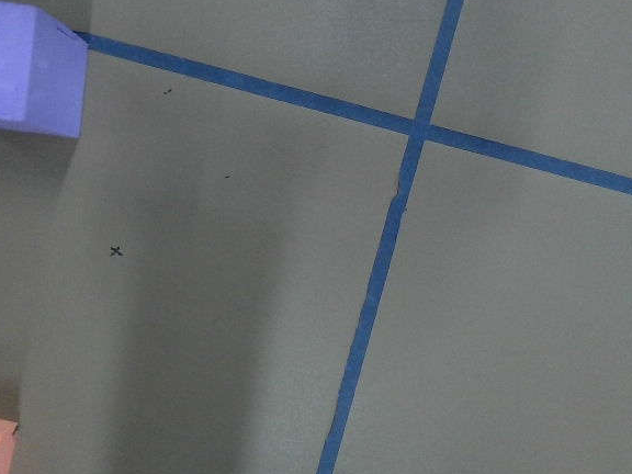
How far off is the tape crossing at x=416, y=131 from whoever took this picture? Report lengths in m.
0.320 meters.
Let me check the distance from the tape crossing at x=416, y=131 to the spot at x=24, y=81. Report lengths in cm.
22.2 centimeters.
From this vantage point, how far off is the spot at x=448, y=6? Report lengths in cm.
31.6 centimeters.
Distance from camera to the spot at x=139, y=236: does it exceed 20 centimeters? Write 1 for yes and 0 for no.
1
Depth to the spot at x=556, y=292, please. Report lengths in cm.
32.5 centimeters.
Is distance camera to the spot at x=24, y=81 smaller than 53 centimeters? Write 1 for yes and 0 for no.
1
